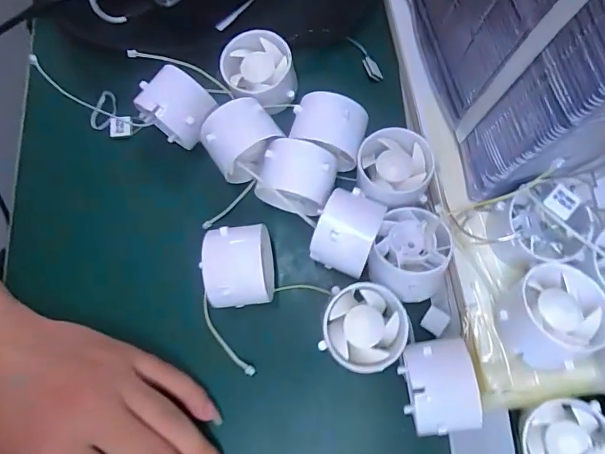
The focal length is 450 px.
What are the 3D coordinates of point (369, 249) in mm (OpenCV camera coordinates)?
(41, 13, 269)

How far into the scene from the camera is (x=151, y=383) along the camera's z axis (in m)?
0.285

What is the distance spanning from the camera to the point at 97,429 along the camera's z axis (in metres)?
0.253

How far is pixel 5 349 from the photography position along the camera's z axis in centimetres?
27.1

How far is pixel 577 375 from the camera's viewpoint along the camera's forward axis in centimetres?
25.5

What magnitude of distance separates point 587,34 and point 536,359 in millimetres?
173

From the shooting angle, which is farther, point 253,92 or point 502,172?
point 253,92

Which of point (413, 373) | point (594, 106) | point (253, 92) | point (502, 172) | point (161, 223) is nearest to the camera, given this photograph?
point (594, 106)

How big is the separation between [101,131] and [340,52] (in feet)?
0.634

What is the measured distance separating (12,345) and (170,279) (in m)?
0.153

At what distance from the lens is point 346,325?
0.274 meters

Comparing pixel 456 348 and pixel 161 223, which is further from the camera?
pixel 161 223

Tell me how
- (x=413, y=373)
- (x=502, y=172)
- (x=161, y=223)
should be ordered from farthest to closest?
(x=161, y=223) > (x=413, y=373) > (x=502, y=172)

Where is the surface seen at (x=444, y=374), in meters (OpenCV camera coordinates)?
(0.083, 0.086, 0.260)

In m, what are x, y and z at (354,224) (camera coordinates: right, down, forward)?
(0.032, -0.002, 0.272)

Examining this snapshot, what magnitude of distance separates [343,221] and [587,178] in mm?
168

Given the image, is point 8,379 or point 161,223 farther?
point 161,223

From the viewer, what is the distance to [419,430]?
0.262 meters

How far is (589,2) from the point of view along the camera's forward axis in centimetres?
14.8

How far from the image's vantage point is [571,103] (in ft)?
0.566

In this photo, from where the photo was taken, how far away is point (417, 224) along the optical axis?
28.0cm

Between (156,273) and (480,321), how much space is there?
0.278 meters

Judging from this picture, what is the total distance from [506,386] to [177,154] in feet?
0.924
